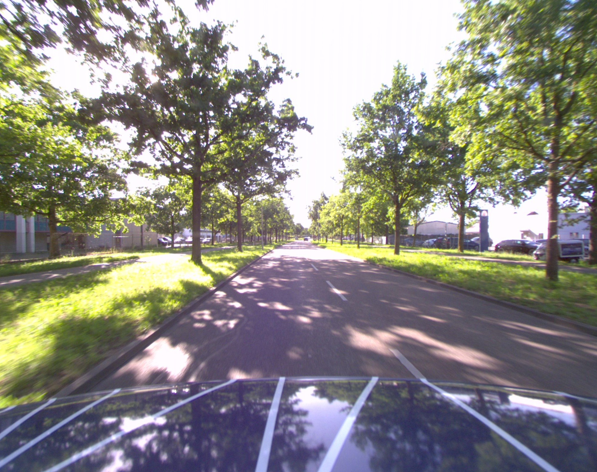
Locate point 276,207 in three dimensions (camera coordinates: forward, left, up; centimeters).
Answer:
(4743, 402, 490)

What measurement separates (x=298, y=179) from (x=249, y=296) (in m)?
20.3

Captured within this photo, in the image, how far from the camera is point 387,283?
400 inches

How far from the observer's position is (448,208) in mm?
28040

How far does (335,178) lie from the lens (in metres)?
22.2

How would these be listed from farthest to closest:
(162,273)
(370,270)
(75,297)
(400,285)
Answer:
1. (370,270)
2. (162,273)
3. (400,285)
4. (75,297)

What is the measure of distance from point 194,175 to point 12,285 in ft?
24.5

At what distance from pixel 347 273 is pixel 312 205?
53.3 metres

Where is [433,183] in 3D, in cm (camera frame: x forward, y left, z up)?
(2064, -975, 382)

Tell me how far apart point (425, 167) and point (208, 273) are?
1337cm

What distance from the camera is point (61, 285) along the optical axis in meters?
8.25

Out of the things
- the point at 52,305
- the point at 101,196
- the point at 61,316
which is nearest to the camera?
the point at 61,316

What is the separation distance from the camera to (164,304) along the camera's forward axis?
6109 mm

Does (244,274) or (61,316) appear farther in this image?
(244,274)

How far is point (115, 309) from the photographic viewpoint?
5851 mm

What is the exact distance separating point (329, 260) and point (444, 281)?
994cm

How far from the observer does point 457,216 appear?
31383mm

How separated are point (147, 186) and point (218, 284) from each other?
34.4 m

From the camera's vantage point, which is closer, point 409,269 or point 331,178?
point 409,269

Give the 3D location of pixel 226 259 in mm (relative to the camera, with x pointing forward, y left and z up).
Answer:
(17254, 4654, -1534)

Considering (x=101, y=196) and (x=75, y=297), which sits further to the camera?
(x=101, y=196)

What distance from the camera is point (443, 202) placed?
28.0 m

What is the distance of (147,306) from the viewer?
19.9 feet
